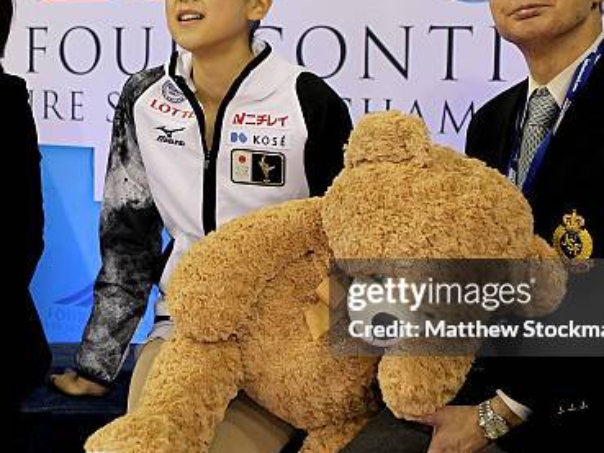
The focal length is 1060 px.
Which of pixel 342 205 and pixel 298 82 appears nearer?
pixel 342 205

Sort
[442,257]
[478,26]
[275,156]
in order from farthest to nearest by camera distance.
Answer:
[478,26] > [275,156] > [442,257]

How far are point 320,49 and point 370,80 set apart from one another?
0.60 feet

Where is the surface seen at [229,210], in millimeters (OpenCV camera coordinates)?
(-153, -35, 2243)

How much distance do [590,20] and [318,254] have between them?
26.8 inches

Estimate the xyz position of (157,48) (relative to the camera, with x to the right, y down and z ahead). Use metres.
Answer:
(-0.45, -0.56, 3.31)

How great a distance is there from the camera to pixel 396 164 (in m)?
1.64

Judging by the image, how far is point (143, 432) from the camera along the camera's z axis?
5.38 ft

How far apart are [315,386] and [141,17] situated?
1869mm

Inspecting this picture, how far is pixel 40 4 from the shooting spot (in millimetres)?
3382

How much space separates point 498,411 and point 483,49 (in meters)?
1.54

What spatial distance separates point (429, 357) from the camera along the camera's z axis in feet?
5.27

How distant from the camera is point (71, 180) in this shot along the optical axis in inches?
135

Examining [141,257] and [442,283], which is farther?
[141,257]

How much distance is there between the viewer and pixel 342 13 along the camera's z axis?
10.4 feet

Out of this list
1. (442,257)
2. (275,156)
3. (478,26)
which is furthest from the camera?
(478,26)

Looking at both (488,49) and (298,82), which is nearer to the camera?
(298,82)

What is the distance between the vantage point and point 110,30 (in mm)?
3334

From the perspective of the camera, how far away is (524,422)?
1.74m

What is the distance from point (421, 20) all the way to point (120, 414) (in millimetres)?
1519

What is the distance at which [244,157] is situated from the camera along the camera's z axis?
2.24 metres

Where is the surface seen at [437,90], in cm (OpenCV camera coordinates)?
(40, -40, 312)

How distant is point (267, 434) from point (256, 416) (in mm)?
38
